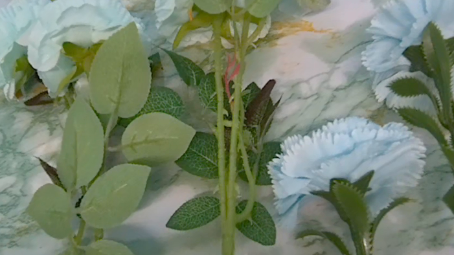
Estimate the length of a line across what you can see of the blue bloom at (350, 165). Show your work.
Physical size ≈ 7.0 cm
Opposite edges: (271, 176), (424, 155)
Size in the image = √((424 − 271)² + (176 − 155)²) = 154 px
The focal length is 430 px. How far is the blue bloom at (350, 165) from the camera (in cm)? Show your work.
Depth = focal length × physical size / size in the image = 430 × 7.0 / 154 = 19.5 cm
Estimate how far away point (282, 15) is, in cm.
32.4
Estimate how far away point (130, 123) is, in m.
0.253
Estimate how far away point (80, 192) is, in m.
0.245
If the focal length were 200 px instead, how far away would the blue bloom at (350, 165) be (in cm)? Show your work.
Depth = focal length × physical size / size in the image = 200 × 7.0 / 154 = 9.1 cm
